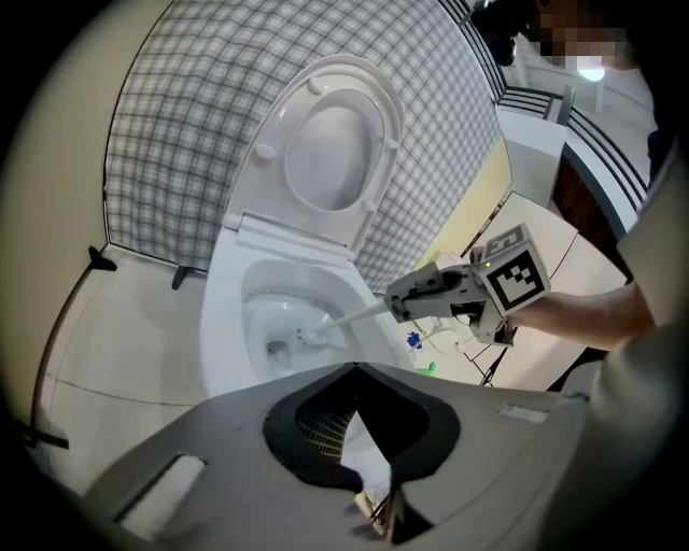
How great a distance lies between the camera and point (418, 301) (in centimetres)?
22.5

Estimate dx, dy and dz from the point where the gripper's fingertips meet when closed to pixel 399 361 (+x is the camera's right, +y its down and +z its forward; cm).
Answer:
(8.9, 10.1, 16.3)

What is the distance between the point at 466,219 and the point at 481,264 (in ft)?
4.769

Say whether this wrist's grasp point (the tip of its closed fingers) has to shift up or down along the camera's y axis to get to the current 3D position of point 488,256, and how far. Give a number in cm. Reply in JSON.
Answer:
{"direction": "up", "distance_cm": 7.7}

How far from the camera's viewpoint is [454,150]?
71.8 centimetres

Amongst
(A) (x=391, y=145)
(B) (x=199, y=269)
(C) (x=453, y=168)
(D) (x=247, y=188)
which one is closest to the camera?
(D) (x=247, y=188)

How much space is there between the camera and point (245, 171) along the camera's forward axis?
10.51 inches

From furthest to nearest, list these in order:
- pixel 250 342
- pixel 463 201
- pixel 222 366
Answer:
pixel 463 201, pixel 250 342, pixel 222 366

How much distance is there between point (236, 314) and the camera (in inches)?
7.27

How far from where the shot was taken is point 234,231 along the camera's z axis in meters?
0.302

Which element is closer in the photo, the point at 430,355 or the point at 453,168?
the point at 453,168

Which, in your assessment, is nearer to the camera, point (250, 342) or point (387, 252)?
point (250, 342)

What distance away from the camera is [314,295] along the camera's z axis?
0.449 m

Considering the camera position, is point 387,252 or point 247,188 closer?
point 247,188

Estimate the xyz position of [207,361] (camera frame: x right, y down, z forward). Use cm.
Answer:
(-13.8, 8.3, 12.1)

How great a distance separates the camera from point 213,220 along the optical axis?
51.7 cm

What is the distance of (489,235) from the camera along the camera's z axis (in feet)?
4.668

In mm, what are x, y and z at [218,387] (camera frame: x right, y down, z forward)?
(-119, 102, 109)

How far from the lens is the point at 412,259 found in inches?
48.30

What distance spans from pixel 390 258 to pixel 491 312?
3.181ft

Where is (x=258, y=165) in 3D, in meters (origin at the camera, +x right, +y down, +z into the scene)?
(-0.182, -0.232, 0.272)

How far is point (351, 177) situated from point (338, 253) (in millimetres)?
231

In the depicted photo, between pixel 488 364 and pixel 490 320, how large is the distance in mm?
1817

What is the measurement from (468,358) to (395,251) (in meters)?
1.397

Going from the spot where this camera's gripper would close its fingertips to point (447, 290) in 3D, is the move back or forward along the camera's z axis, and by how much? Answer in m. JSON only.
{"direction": "forward", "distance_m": 0.097}

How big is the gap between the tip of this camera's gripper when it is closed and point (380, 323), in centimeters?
23.9

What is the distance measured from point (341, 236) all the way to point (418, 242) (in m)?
0.845
